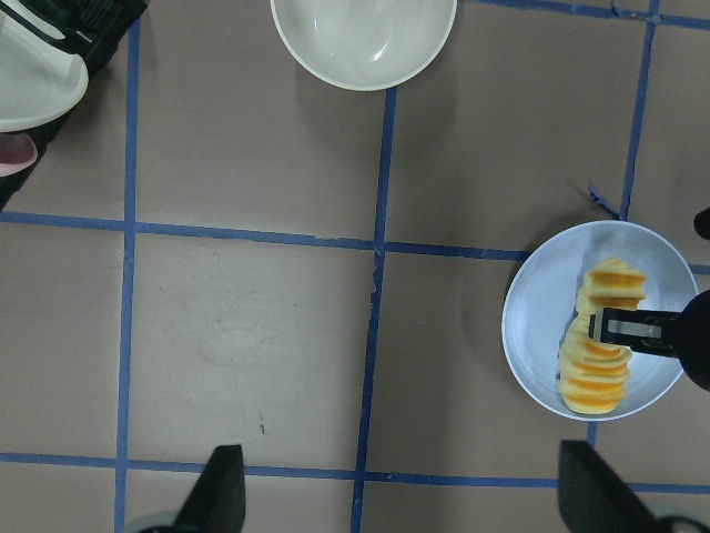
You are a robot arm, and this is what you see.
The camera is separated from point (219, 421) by 20.5 in.
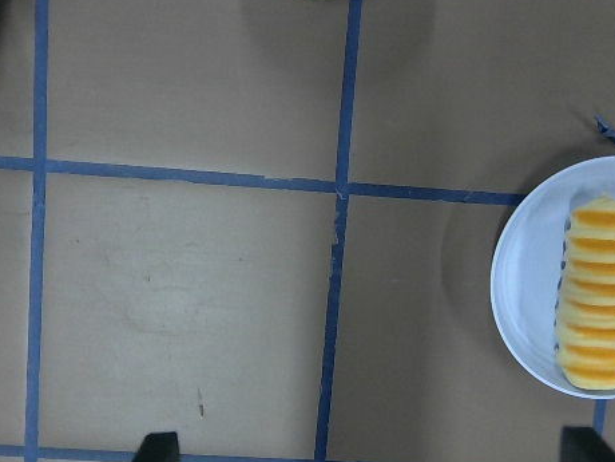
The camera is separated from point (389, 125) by 19.6 in.
